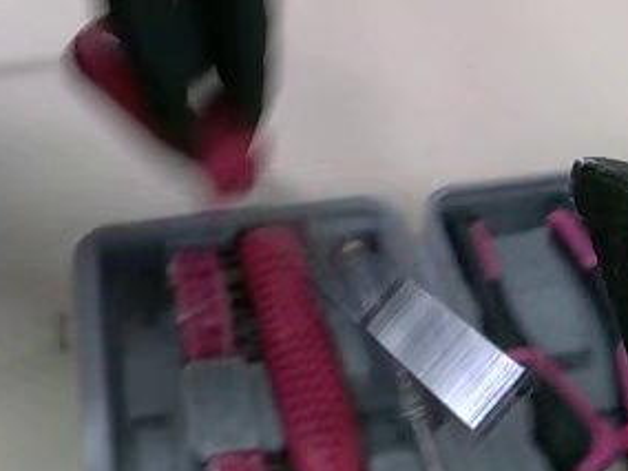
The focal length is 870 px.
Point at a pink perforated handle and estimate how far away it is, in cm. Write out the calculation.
Pixel: (306, 374)
Endpoints: (269, 377), (336, 360)
Span in pixels = √((336 − 269)² + (377 − 360)²) = 69 px
Actual span ≈ 2.2 cm
Depth = focal length × actual span ÷ span in pixels = 870 × 2.2 ÷ 69 = 27.7 cm
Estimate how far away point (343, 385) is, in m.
0.275
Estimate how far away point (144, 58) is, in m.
0.219
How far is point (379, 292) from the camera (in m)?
0.296
